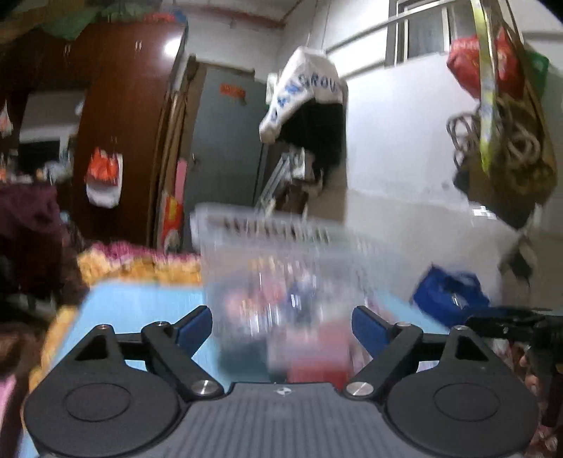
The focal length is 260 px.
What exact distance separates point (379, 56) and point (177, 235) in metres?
2.307

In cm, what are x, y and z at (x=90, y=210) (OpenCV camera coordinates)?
(-170.3, -35.7, 187.0)

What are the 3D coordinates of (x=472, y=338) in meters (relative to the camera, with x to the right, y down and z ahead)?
(0.070, 0.032, 0.073)

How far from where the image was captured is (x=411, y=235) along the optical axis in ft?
3.110

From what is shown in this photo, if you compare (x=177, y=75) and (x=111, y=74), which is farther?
(x=177, y=75)

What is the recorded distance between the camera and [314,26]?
1.702 metres

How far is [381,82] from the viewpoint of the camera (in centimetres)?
106.6

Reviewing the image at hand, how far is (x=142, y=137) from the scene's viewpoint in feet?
6.213

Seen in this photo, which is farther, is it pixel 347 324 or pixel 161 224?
pixel 161 224

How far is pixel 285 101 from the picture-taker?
111.6cm

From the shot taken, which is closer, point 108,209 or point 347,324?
point 347,324

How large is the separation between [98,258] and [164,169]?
5.330ft

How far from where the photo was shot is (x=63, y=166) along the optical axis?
1.738 meters

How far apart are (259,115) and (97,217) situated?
191.8cm

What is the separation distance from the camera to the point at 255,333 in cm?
24.6

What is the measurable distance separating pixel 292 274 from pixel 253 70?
3.070m

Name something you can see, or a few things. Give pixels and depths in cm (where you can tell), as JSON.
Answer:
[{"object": "clear plastic basket", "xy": [268, 224]}, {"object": "blue box", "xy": [450, 296], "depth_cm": 69.0}, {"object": "patterned blanket", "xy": [140, 260], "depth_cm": 104.7}, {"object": "brown wardrobe", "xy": [115, 123], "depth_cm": 174.8}, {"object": "grey door", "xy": [225, 141], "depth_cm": 249.1}]

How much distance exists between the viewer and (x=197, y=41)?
2152 millimetres
